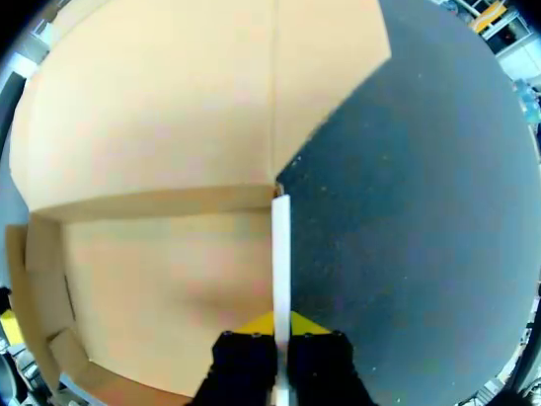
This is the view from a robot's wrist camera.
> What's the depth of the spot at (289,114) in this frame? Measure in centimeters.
about 11.0 cm
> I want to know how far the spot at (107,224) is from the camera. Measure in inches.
about 4.2 in
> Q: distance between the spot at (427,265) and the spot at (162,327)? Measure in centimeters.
about 17.2 cm
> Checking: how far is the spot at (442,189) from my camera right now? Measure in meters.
about 0.105 m
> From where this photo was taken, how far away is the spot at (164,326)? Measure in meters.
about 0.096 m
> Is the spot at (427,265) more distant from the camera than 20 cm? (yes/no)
no
